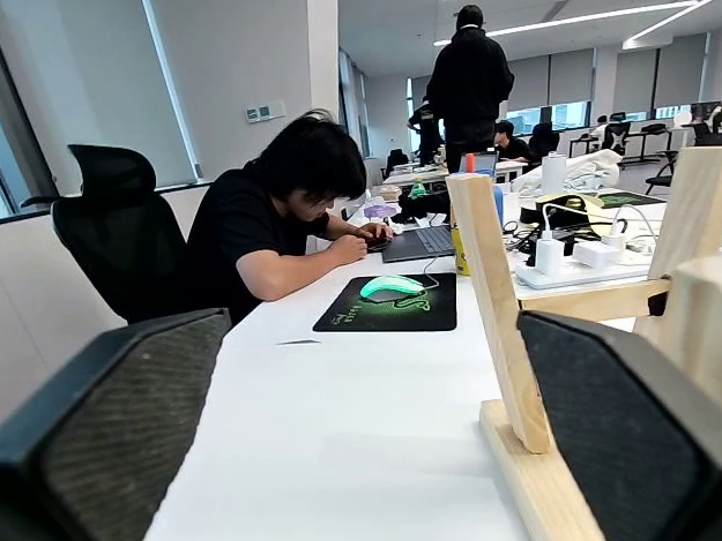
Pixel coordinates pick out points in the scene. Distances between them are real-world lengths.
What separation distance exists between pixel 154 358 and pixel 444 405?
34.7cm

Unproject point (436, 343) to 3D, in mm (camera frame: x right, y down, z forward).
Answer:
(107, 104, 489)

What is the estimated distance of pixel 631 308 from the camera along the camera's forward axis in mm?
217

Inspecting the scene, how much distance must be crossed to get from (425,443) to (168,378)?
0.30 metres

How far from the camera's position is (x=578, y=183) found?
57.59 inches

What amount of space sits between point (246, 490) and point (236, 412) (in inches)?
4.66

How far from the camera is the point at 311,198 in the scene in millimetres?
960

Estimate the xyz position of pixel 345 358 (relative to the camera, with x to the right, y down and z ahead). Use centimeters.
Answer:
(-2.1, 12.3, 48.1)

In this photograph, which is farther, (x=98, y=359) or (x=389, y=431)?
(x=389, y=431)

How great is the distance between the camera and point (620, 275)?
610 millimetres

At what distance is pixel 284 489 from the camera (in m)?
0.29

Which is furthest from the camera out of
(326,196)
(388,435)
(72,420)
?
(326,196)

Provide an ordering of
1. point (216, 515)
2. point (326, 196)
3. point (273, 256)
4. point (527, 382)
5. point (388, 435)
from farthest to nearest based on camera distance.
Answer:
point (326, 196) > point (273, 256) > point (388, 435) > point (216, 515) > point (527, 382)

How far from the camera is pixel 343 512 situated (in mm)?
260

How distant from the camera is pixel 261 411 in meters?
0.39

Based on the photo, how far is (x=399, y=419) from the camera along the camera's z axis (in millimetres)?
350

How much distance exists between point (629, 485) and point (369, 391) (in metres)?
0.37

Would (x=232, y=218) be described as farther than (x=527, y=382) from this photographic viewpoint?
Yes

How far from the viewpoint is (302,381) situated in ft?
1.44

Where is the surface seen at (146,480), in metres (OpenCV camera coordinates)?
(-0.039, 0.038, 0.062)

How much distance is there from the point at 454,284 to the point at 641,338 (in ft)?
2.15

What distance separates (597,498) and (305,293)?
2.367ft

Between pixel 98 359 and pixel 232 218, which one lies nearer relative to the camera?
pixel 98 359
